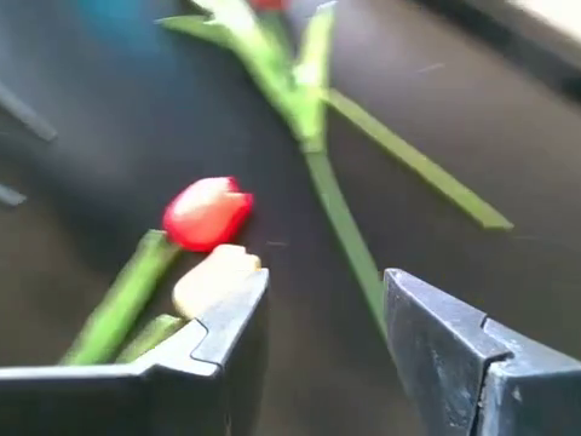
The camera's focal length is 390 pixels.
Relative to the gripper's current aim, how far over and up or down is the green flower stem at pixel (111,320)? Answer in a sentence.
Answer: Centering the claw on the green flower stem at pixel (111,320) means moving it 4.5 inches to the left and 2.9 inches down.
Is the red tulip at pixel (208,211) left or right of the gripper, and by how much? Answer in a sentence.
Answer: In the left-right direction, the red tulip at pixel (208,211) is displaced from the claw by 2.4 inches to the left.
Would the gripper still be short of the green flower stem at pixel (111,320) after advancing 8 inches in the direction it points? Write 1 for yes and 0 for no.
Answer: 0
